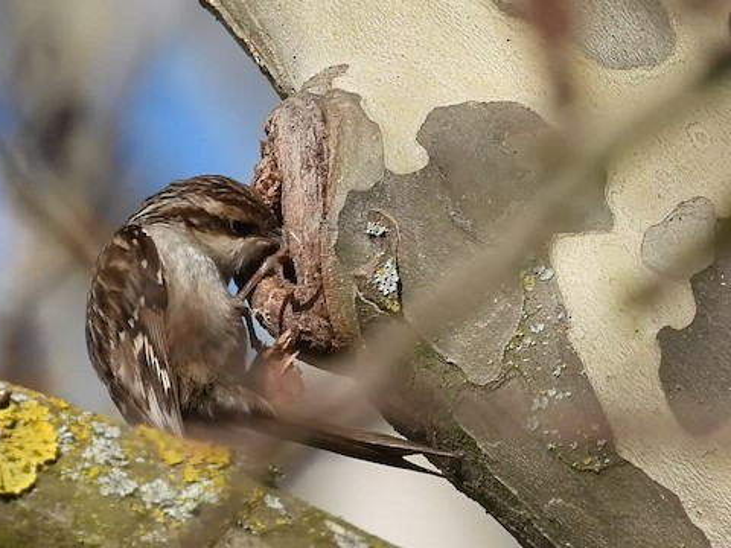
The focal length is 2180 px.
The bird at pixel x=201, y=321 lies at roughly 0.544m from the camera.
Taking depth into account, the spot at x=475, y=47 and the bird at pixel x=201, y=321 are 0.151m apart.
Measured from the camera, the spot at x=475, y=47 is 0.414m away.
